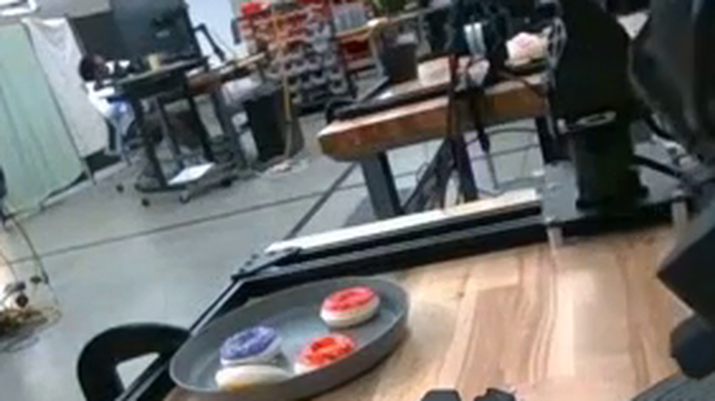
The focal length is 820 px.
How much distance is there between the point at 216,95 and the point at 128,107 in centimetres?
55.9

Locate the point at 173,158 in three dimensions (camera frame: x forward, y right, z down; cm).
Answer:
(529.2, -114.8, -25.0)

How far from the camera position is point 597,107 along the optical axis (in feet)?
2.307

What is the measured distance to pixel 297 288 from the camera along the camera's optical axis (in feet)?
2.782

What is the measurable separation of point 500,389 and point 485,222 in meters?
0.322

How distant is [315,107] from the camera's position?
485.9 cm

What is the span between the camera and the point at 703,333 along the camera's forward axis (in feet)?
1.210

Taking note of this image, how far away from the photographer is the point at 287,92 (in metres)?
4.977

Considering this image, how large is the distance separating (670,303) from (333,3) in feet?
13.957

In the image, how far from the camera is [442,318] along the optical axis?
660 millimetres

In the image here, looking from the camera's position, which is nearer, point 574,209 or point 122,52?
point 574,209

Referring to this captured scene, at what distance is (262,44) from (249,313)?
4.358 metres

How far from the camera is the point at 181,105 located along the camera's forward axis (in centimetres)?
525.7

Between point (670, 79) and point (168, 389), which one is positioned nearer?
point (670, 79)

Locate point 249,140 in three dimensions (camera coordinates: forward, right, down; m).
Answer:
(5.188, -0.658, -0.355)

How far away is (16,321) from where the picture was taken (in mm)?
3982

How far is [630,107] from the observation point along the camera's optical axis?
70.7 cm

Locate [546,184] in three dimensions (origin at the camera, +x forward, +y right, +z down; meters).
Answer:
(0.831, 0.192, -0.016)

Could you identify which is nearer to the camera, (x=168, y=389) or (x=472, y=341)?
(x=472, y=341)

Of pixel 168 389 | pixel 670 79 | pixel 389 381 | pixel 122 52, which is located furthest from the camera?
pixel 122 52

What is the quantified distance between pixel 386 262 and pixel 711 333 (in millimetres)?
475

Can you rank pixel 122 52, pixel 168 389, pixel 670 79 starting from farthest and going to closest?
pixel 122 52
pixel 168 389
pixel 670 79

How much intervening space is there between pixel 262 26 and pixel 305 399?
4567mm
